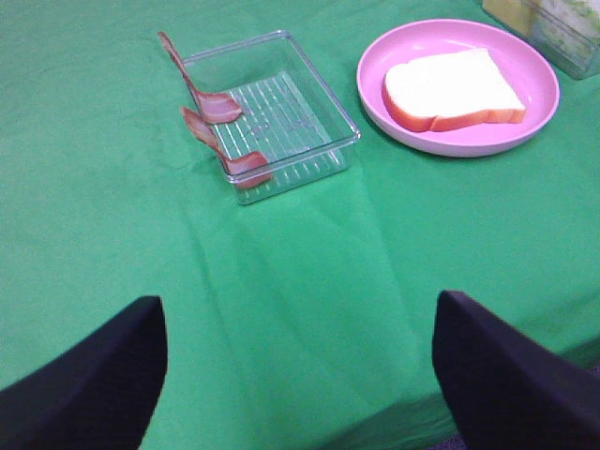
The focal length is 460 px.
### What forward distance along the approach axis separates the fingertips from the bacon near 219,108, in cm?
43.4 cm

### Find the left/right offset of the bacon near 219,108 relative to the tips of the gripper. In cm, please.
8.3 cm to the left

